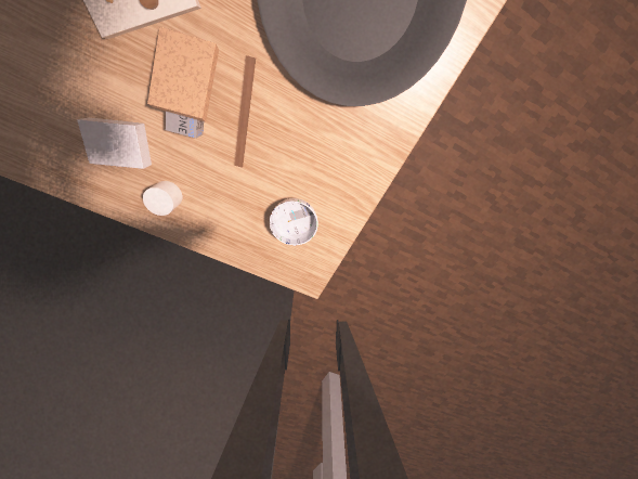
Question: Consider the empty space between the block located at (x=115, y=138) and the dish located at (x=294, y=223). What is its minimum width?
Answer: 7.7 inches.

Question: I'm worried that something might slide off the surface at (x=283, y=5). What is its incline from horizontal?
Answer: 24°.

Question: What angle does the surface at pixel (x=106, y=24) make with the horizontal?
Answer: 0°.

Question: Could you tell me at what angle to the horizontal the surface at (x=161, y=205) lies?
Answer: 0°.

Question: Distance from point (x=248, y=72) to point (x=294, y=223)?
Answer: 8.9 inches.

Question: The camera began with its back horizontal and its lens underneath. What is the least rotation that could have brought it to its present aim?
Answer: 28°.

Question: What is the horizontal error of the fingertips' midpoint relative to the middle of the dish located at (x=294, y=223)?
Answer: 3.5 inches.

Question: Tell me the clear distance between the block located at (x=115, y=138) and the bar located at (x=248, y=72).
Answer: 5.0 inches.

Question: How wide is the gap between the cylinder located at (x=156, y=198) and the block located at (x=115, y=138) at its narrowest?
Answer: 1.1 inches.

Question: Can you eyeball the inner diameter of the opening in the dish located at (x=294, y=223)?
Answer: 2.9 inches.

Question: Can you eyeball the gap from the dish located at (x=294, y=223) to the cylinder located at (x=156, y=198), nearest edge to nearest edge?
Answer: 5.8 inches.

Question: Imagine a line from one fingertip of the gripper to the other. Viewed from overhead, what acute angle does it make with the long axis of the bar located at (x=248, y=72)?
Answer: 77°.

